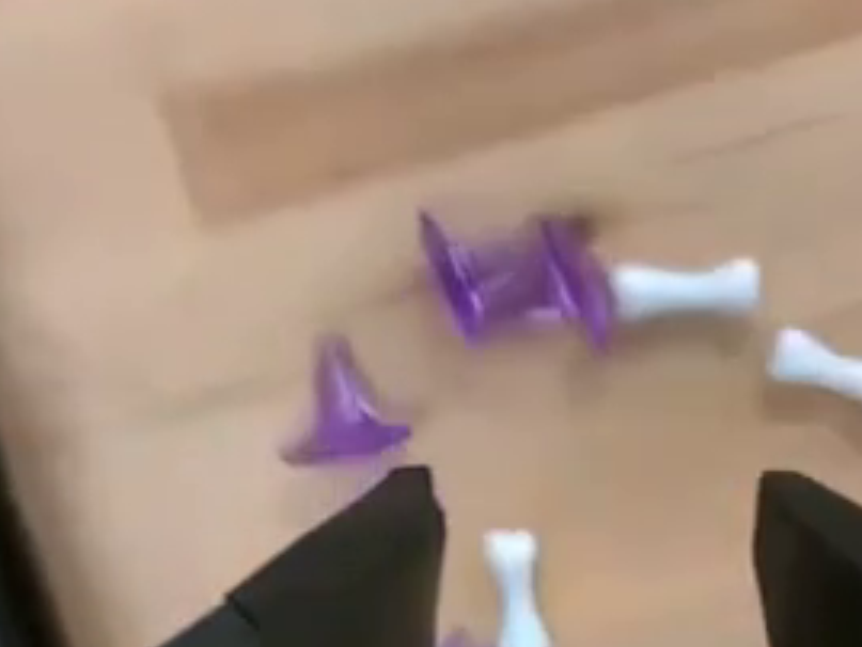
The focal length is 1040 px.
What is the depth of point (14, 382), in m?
0.188
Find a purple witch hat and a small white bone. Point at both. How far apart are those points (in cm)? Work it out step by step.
Purple witch hat: pixel (350, 434), depth ≈ 18.6 cm
Small white bone: pixel (655, 289), depth ≈ 17.9 cm
Gap in the image plane ≈ 5.9 cm
Depth gap = 18.6 - 17.9 = 0.7 cm
Straight-line distance = √(gap in the image plane² + depth gap²) = √(5.9² + 0.7²) = 5.9 cm
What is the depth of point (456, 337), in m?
0.183
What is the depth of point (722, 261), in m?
0.179
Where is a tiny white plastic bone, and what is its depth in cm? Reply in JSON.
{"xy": [504, 546], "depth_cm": 18.6}
